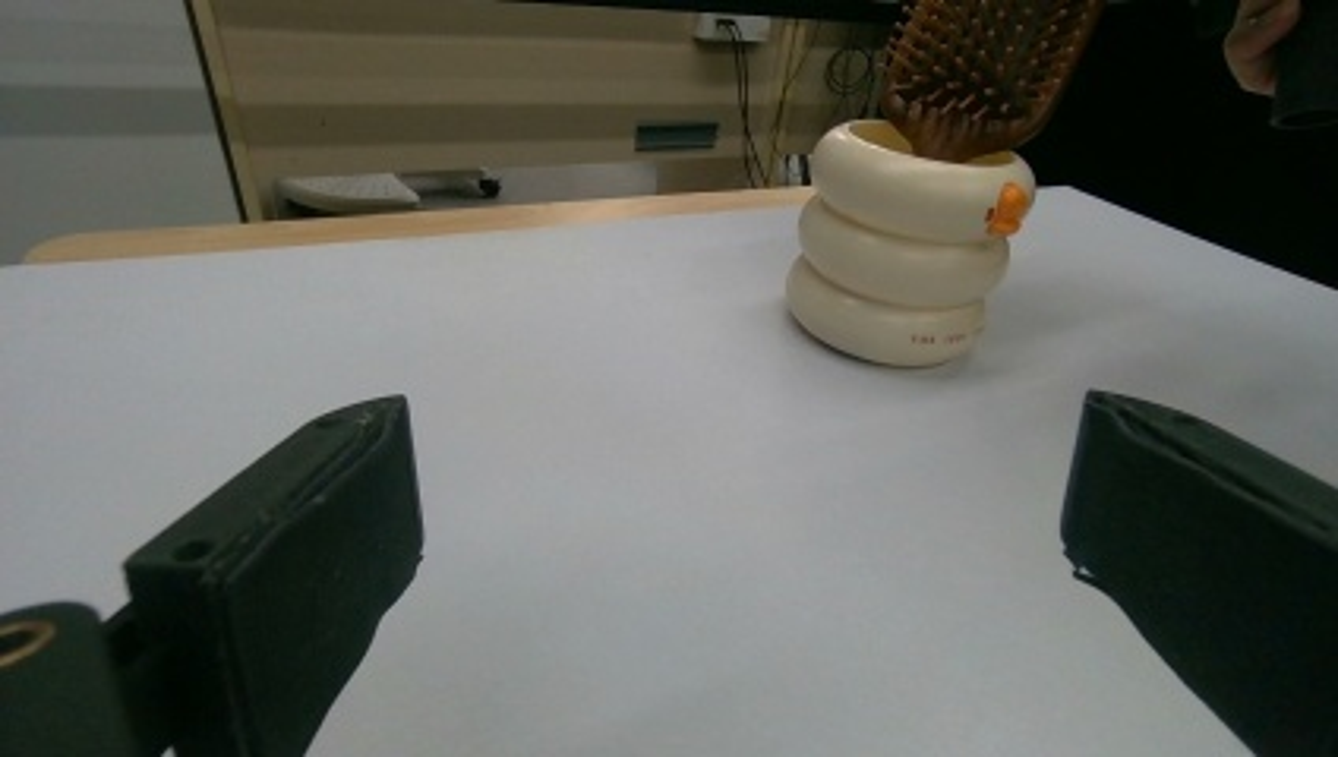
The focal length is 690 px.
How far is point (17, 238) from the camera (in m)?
1.098
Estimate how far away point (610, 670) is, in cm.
18.6
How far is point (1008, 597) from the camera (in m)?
0.221
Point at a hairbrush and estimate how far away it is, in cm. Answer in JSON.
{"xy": [982, 55], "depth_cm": 30.3}
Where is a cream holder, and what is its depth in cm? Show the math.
Position in the image: (907, 222)
Edge pixels: (800, 222), (1002, 271)
Apparent size = √((1002 - 800)² + (271 - 222)²) = 208 px
True size ≈ 9.5 cm
Distance from the camera = focal length · true size / apparent size = 690 · 9.5 / 208 = 31.5 cm
